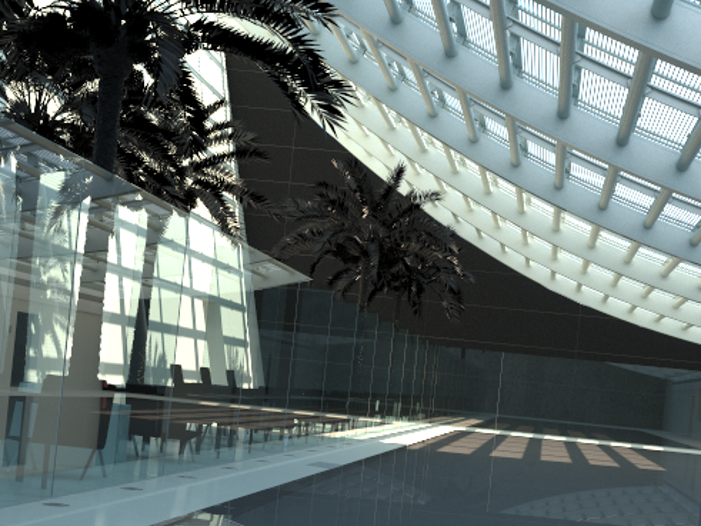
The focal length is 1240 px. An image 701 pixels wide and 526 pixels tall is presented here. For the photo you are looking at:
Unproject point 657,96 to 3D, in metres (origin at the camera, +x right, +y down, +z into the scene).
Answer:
(3.80, -2.05, 15.37)

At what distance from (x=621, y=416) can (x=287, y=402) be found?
24727 mm

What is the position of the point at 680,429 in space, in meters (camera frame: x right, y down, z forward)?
(10.96, 5.50, 40.33)

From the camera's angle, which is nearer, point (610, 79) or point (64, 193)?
point (64, 193)

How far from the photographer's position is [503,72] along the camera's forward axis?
17.7 m

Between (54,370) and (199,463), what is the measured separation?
440 cm

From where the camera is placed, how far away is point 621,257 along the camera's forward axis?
98.7 feet

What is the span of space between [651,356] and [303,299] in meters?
25.9

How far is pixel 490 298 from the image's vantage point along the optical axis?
4312 cm

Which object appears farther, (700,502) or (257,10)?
(700,502)

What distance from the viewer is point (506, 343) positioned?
141 feet

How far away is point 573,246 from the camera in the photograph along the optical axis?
30.3 meters

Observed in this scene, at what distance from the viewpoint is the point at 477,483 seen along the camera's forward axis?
16172mm

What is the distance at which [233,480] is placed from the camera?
13073mm

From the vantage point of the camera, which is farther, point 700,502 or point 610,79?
point 700,502

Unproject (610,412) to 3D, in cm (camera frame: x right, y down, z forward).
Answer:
(867, 496, 4076)

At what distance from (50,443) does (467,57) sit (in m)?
10.9

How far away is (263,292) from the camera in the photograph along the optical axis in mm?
16255

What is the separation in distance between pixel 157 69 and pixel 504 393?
3078cm

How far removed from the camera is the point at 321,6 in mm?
14031

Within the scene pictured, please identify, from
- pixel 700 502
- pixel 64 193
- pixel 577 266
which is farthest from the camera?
pixel 577 266

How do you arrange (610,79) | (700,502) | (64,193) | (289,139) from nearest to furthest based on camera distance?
(64,193) < (610,79) < (700,502) < (289,139)

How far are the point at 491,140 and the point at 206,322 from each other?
40.1 ft
